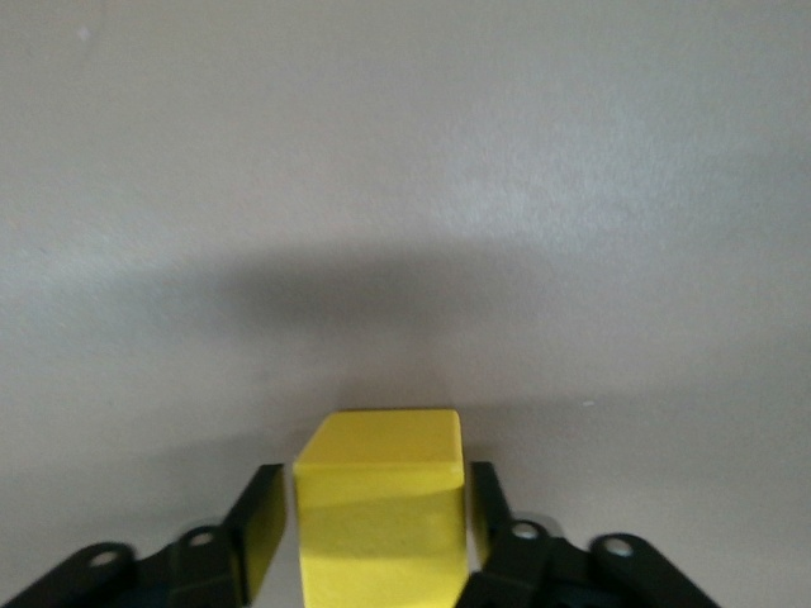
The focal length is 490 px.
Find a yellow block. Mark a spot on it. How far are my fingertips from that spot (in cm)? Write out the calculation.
Where the fingertips would meet: at (376, 484), depth ~ 16.4 cm
Yellow block: at (378, 474), depth ~ 13.5 cm
Ahead = object depth - fingertip depth = 13.5 - 16.4 = -2.9 cm
Right of the fingertips ~ 0.2 cm
Down from the fingertips ~ -1.3 cm
Distance = sqrt(ahead**2 + right**2 + down**2) = sqrt((-2.9)**2 + 0.2**2 + (-1.3)**2) = 3.2 cm
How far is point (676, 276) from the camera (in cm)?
17.3
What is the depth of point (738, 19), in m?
0.162
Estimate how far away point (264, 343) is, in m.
0.188
